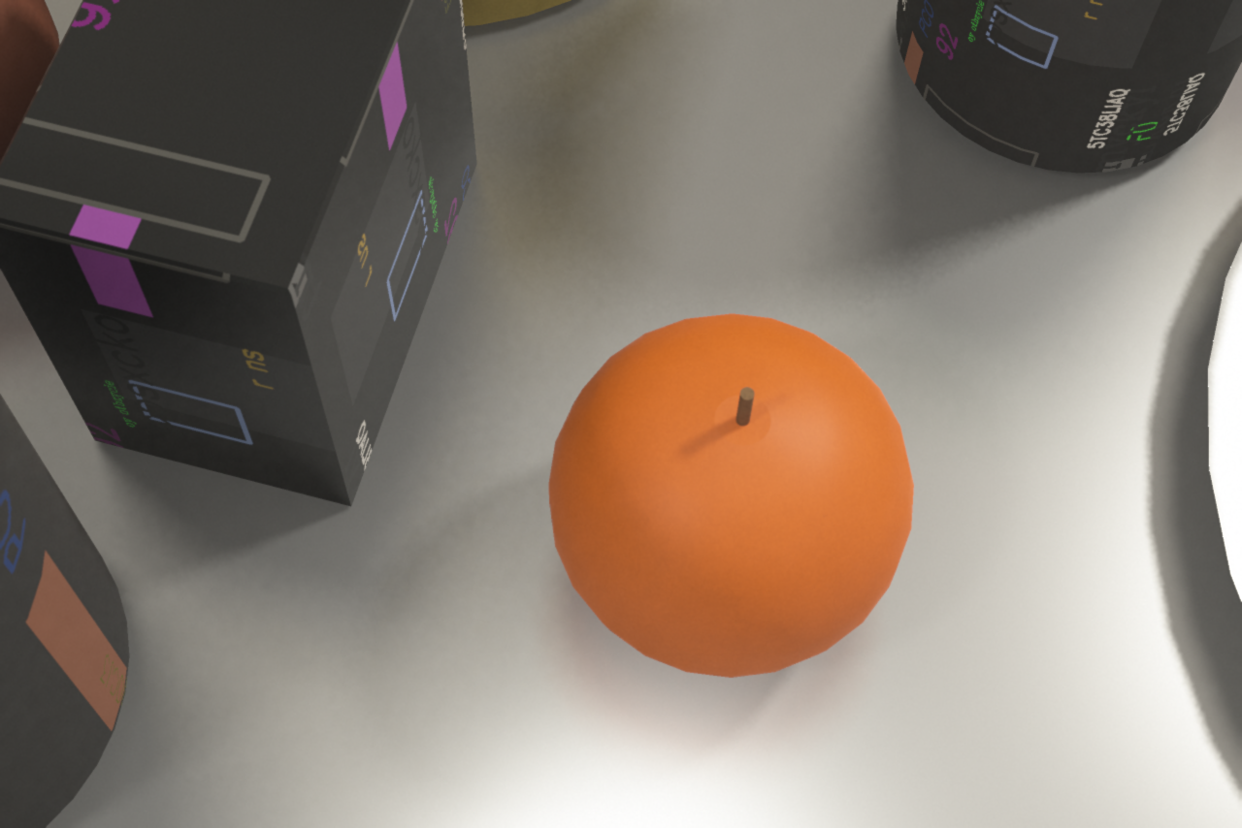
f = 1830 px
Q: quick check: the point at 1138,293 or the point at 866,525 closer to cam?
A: the point at 866,525
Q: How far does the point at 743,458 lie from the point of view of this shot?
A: roughly 12.6 inches
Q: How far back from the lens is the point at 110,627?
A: roughly 13.7 inches
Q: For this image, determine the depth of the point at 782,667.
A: roughly 13.4 inches
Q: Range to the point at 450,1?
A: roughly 14.2 inches
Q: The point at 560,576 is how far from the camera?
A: roughly 14.9 inches
